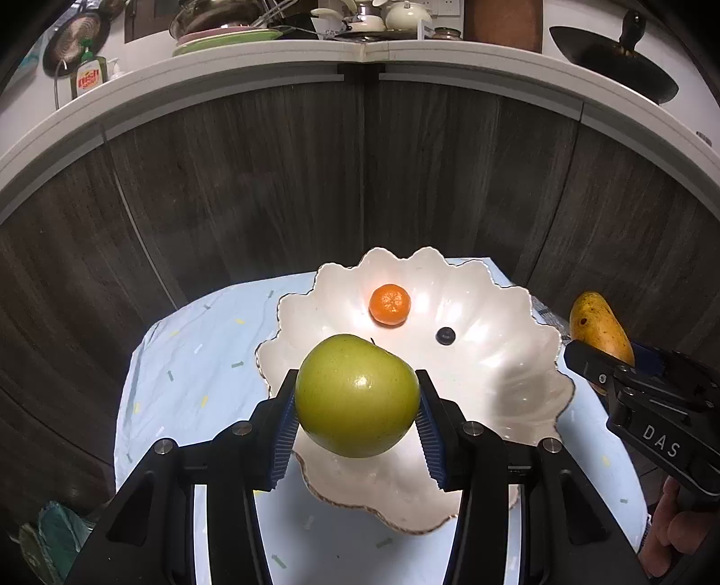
Find the depth of pixel (413, 296). In mm, please.
323 millimetres
Find the depth of pixel (346, 343). In mm, please.
92 millimetres
Find the depth of pixel (181, 253). In mm, please.
355 millimetres
Find the depth of pixel (484, 173). In mm, please.
365 millimetres
Find the depth of pixel (328, 134). In mm, please.
432 millimetres
Find the depth of pixel (528, 265). In mm, please.
392 millimetres
distance from camera to pixel (182, 217), in mm?
327 millimetres
Can you measure pixel (328, 134) to pixel (346, 343), in mm?
471 millimetres
